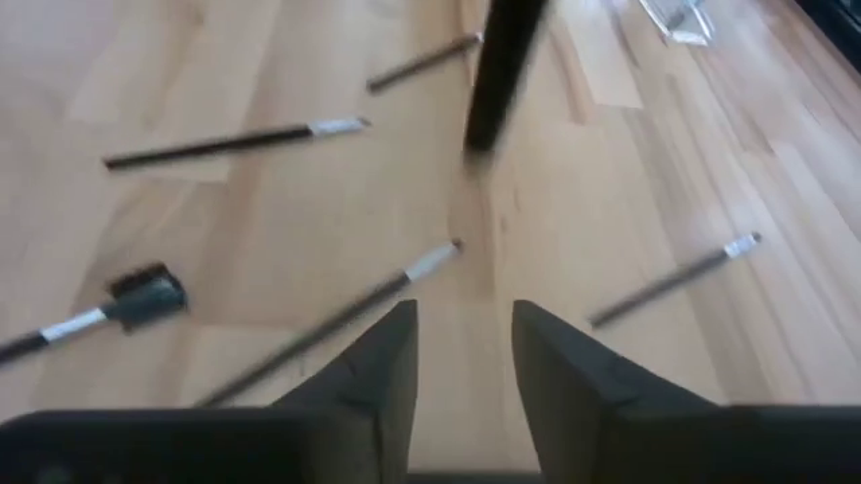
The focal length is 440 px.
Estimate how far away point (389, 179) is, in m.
0.250
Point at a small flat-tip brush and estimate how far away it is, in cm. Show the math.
Position in the image: (324, 128)
Opposite edges: (105, 165), (367, 121)
Size in pixels = √((367 − 105)² + (165 − 121)²) = 266 px
Actual size ≈ 14.1 cm
Depth = focal length × actual size / size in pixels = 440 × 14.1 / 266 = 23.3 cm
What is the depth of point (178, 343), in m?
0.183
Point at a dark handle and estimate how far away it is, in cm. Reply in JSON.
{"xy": [24, 344], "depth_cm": 17.2}
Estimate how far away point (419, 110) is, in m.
0.284
